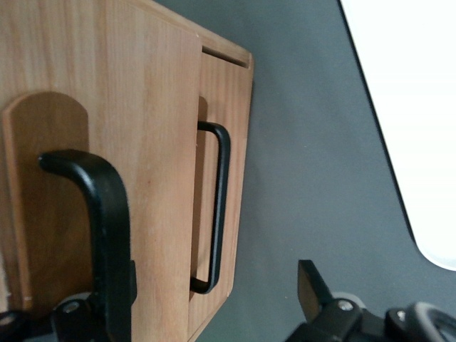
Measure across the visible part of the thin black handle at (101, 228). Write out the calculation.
Real span ≈ 7.3 cm
Edges: (72, 149), (131, 310)
Span in pixels = √((131 - 72)² + (310 - 149)²) = 171 px
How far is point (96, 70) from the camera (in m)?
0.133
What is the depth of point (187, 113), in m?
0.205
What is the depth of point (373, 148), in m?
0.306
